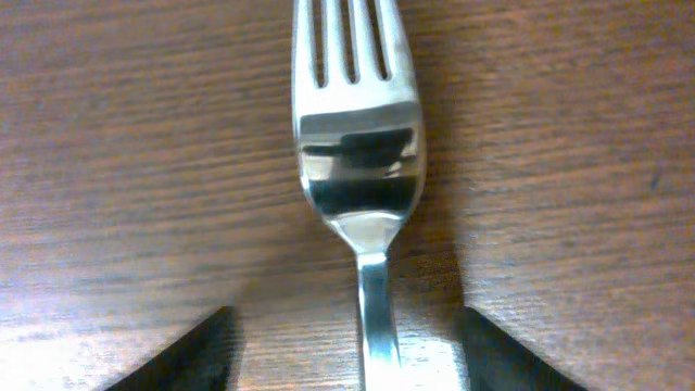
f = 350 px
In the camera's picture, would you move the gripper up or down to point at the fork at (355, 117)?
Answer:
up
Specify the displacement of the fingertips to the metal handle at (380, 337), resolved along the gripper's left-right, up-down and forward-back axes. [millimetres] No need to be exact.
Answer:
right by 10 mm / down by 1 mm / back by 4 mm
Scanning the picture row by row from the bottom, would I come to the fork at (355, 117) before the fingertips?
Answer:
no
